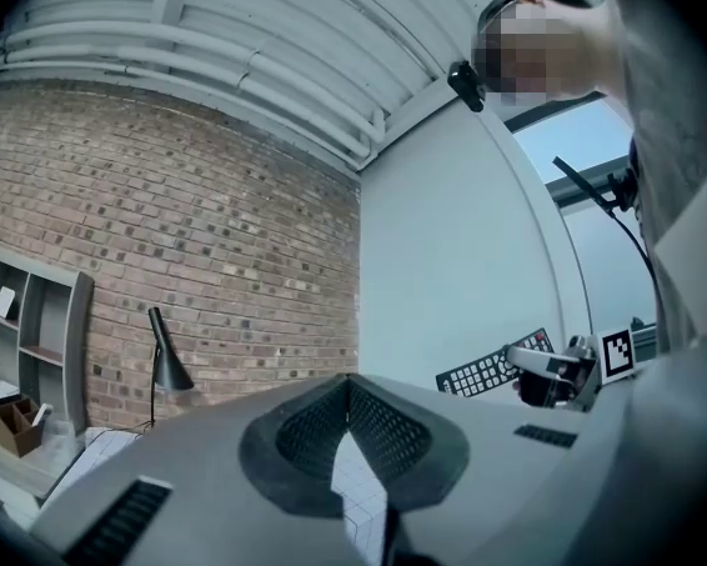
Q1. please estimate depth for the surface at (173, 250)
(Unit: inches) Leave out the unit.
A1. 24.4

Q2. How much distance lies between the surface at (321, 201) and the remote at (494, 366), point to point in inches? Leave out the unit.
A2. 51.9

